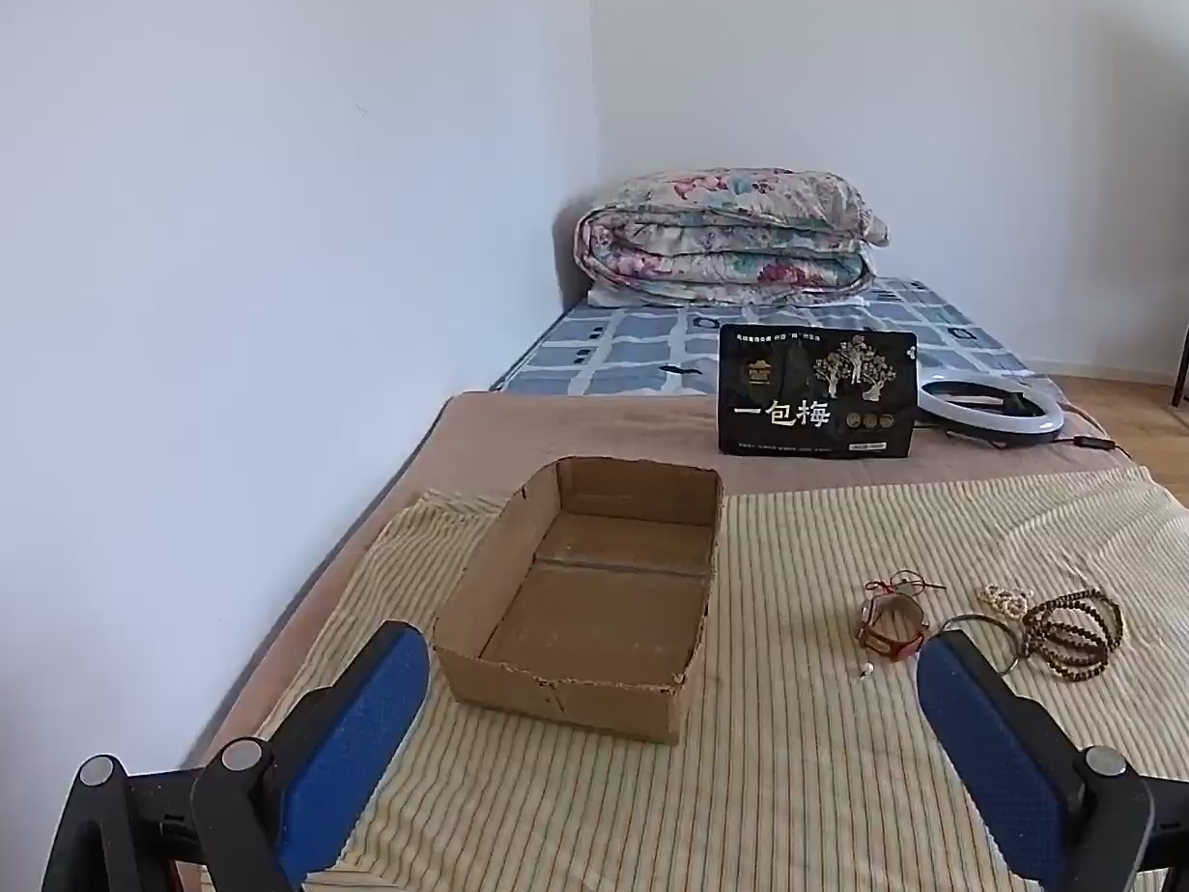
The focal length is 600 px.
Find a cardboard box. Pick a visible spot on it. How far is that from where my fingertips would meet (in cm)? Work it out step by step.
Where the fingertips would meet: at (664, 618), depth ≈ 13.1 cm
Cardboard box: at (576, 613), depth ≈ 46.5 cm
Forward = object depth − fingertip depth = 46.5 − 13.1 = 33.4 cm
Right of the fingertips ≈ -7.2 cm
Down from the fingertips ≈ 8.5 cm
Total distance = √(forward² + right² + down²) = √(33.4² + (-7.2)² + 8.5²) = 35.2 cm
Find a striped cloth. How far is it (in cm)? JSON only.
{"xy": [752, 866], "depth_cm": 27.8}
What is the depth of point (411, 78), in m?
0.621
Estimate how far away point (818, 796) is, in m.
0.316
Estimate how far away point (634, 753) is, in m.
0.353
